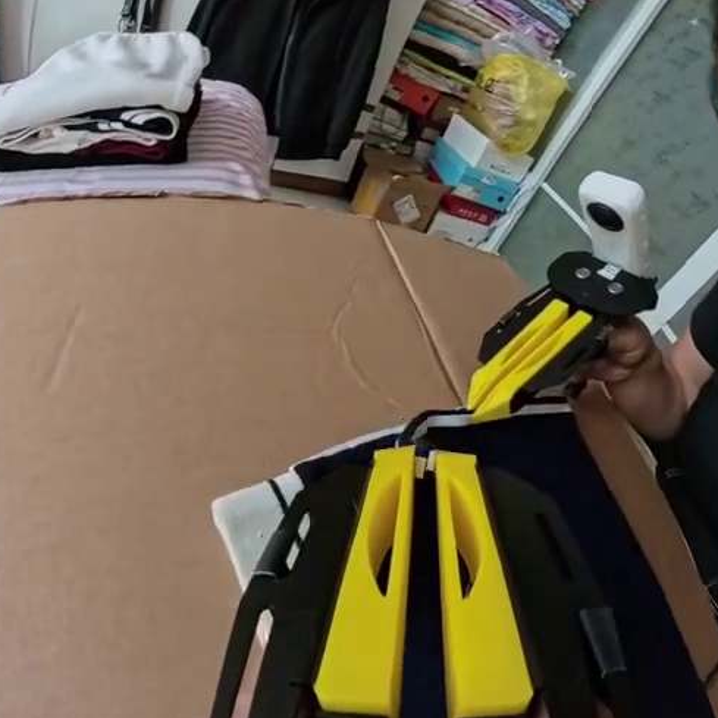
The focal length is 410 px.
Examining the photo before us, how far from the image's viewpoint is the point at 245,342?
540 mm

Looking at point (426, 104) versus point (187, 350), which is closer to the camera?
point (187, 350)

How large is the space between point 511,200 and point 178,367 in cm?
312.6

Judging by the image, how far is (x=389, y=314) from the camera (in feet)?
2.20

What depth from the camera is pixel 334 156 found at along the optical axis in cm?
261.3

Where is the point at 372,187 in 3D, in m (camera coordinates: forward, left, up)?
(2.853, -0.068, 1.218)

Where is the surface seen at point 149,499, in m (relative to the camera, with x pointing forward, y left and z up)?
(0.368, 0.212, -0.128)

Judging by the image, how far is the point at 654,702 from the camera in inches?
11.98

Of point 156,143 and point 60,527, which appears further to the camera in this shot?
point 156,143

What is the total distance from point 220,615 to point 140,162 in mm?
971

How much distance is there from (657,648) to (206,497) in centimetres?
60.0

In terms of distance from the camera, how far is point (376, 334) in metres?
0.62

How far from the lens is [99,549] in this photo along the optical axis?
324 mm

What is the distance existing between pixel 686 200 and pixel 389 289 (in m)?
2.03

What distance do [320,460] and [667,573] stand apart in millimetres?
553

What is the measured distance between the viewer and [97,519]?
0.34 meters

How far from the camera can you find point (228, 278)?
0.62 meters

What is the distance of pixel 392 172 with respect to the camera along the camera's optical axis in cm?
291.5

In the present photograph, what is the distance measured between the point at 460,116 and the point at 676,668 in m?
3.45

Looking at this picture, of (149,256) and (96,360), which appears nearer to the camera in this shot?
(96,360)

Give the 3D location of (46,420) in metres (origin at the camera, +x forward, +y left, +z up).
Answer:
(0.396, 0.356, -0.049)

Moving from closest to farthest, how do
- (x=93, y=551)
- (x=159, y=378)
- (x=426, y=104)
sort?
(x=93, y=551) < (x=159, y=378) < (x=426, y=104)

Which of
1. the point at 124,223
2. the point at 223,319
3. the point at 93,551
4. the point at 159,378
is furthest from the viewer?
the point at 124,223
